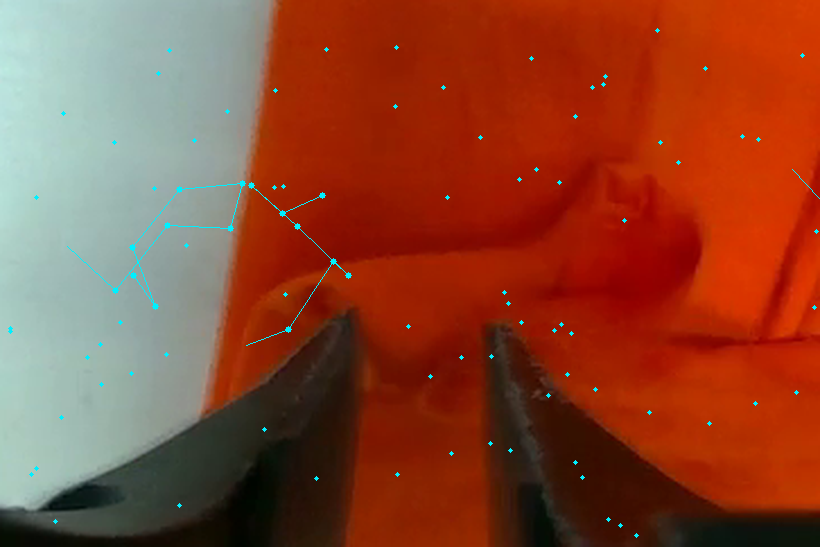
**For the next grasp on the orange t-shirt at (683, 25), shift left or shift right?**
Right

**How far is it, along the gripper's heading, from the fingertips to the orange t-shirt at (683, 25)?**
3.8 inches

